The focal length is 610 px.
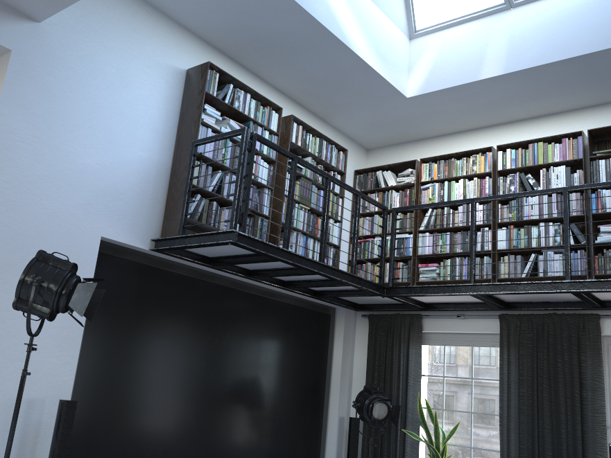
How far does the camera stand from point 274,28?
18.0ft

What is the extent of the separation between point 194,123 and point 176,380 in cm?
223

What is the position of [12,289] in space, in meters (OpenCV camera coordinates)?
(-1.97, 0.41, 4.11)

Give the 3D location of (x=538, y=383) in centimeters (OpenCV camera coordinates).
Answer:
(221, 146, 591)

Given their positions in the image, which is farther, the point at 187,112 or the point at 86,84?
the point at 187,112

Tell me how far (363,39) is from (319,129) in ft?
4.87

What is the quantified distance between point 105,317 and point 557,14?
4830 millimetres

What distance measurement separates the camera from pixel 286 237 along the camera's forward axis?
502 centimetres

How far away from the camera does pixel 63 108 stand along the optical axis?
4524 millimetres

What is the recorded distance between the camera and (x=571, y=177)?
19.8ft

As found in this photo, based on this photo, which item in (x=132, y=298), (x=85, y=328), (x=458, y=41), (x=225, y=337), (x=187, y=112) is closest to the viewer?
(x=85, y=328)

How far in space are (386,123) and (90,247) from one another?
3876 mm

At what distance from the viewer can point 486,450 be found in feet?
20.5

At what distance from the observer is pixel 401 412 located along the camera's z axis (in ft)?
21.7

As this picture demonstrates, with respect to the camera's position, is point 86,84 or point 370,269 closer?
point 86,84

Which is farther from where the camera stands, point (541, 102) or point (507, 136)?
point (507, 136)

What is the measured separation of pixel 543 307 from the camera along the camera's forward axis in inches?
240

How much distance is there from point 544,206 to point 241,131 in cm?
322

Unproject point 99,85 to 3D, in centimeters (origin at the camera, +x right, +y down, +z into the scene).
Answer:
(-163, -113, 479)

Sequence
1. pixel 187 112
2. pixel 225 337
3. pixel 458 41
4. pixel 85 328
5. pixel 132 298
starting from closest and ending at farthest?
pixel 85 328 → pixel 132 298 → pixel 187 112 → pixel 225 337 → pixel 458 41

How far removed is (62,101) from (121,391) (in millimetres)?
2293

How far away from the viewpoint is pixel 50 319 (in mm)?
3630

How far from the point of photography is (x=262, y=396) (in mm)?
6157
